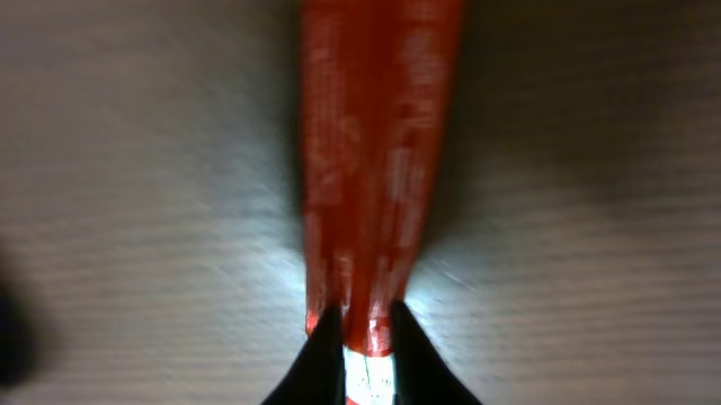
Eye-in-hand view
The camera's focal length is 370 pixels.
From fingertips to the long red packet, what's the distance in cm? 7
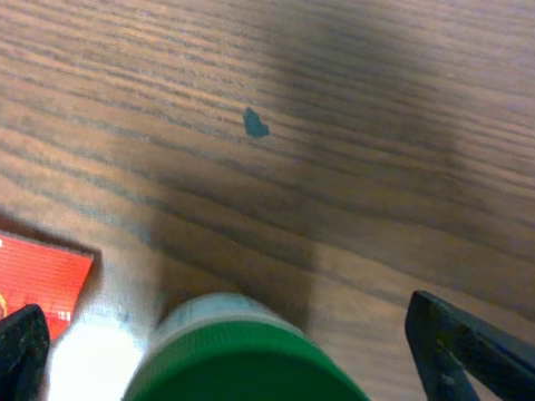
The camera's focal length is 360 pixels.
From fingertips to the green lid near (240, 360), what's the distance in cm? 2
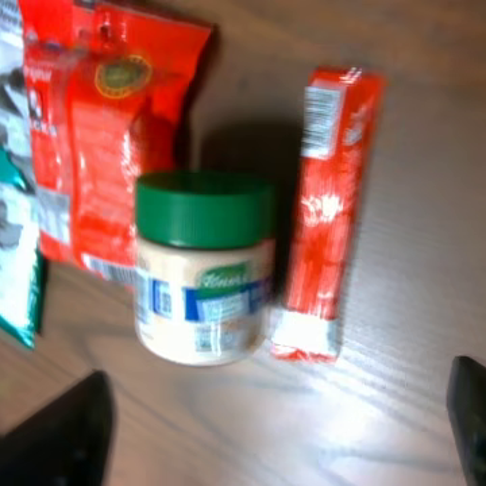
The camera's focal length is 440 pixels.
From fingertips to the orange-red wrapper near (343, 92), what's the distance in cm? 15
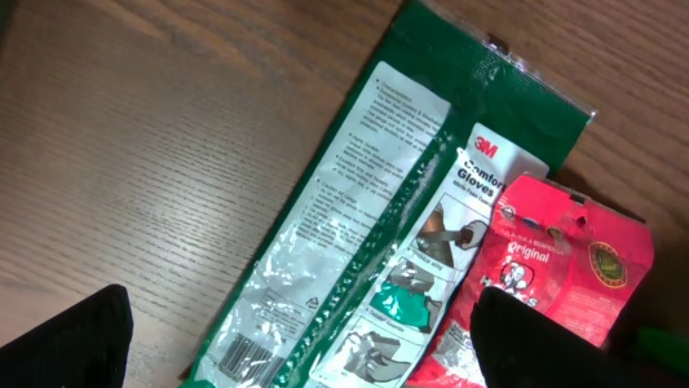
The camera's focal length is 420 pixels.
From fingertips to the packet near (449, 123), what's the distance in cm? 19
